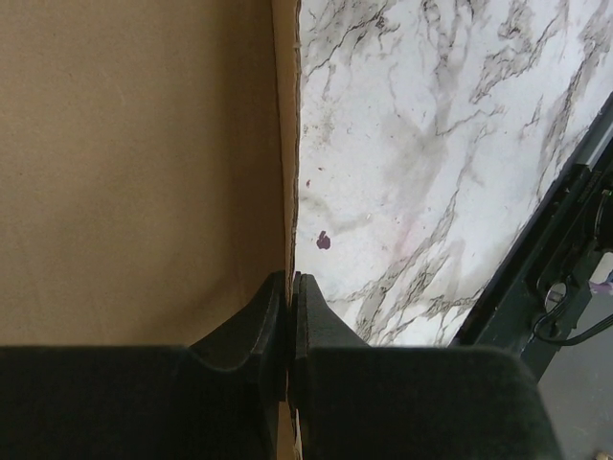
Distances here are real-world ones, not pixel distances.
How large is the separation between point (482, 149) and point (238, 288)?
6.73 inches

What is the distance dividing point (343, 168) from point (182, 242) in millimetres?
82

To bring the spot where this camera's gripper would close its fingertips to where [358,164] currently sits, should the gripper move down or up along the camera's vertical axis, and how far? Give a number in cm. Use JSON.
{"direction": "up", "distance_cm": 5.3}

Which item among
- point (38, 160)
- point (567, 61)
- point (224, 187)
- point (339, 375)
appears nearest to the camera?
point (339, 375)

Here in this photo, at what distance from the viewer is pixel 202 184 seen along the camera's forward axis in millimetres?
147

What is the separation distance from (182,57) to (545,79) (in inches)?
9.29

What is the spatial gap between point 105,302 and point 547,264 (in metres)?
0.306

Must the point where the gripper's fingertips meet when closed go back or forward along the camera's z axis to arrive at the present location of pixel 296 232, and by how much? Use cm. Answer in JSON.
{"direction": "forward", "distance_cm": 2.6}

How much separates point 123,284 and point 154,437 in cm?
12.4

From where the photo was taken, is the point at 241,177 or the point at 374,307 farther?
the point at 374,307

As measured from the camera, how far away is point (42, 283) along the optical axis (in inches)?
5.02

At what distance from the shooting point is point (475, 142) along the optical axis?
226 millimetres

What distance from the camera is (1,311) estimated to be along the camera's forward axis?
123mm

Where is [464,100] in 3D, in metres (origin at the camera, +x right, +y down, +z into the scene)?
(0.088, -0.076, 0.212)

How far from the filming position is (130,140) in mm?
131

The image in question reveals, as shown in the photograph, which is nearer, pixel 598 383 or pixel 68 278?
pixel 68 278

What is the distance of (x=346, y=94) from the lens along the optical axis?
17.1cm

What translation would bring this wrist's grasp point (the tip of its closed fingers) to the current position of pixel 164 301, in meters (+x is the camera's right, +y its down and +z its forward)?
(-0.052, 0.008, 0.002)

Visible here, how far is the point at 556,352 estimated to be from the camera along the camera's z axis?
353 millimetres

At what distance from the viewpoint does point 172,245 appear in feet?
0.483

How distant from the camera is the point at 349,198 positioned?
0.612 ft

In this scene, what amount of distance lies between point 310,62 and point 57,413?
15.7 cm

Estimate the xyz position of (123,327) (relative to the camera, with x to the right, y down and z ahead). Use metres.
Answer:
(-0.073, 0.036, 0.145)

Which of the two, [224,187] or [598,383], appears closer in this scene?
[224,187]

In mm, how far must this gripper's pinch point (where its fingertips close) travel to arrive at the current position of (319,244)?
39

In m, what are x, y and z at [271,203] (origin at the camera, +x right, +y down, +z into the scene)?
(-0.017, -0.013, 0.163)

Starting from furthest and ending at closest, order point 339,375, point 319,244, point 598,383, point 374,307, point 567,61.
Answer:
1. point 598,383
2. point 567,61
3. point 374,307
4. point 319,244
5. point 339,375
